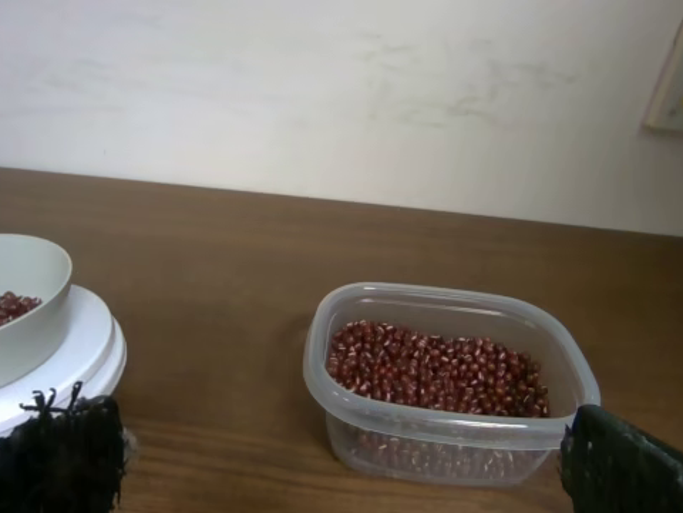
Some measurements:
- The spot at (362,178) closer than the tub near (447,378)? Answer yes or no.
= No.
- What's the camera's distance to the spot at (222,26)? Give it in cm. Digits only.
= 53.6
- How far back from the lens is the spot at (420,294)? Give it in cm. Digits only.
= 31.6
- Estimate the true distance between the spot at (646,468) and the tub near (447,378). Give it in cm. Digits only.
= 22.5
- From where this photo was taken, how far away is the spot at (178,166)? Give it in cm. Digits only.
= 61.8
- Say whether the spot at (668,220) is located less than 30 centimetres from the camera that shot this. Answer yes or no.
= No.
